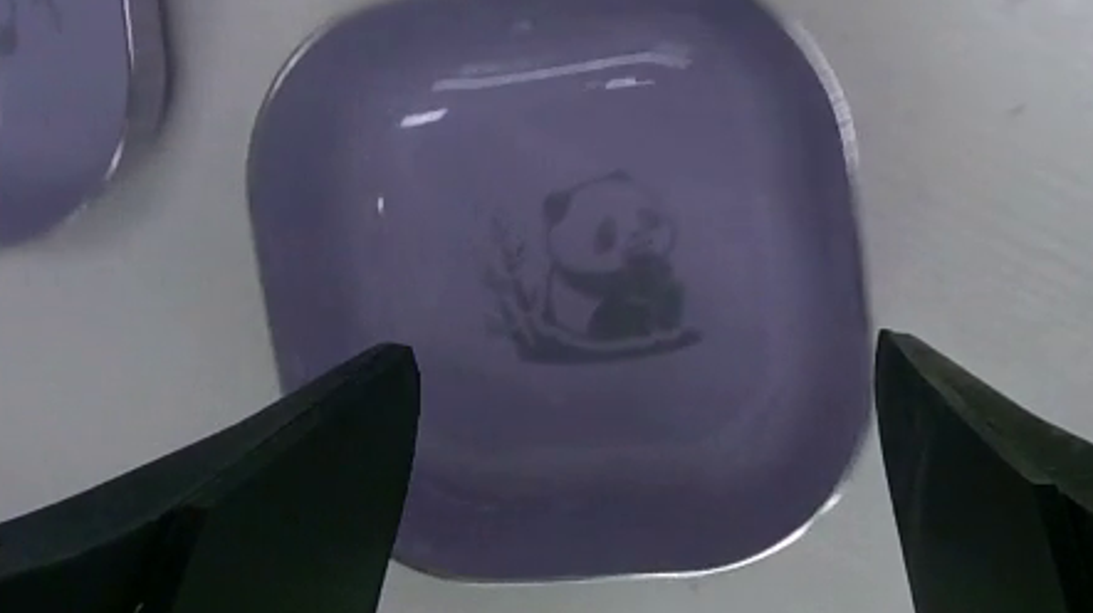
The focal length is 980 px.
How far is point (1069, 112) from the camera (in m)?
0.236
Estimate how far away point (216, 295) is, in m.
0.278
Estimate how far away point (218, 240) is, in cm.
27.5
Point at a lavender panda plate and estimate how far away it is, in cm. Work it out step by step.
Pixel: (567, 184)
Endpoints: (271, 309), (859, 246)
Apparent size = √((859 − 271)² + (309 − 246)²) = 591 px
True size ≈ 15.3 cm
Distance = focal length × true size / apparent size = 980 × 15.3 / 591 = 25.4 cm
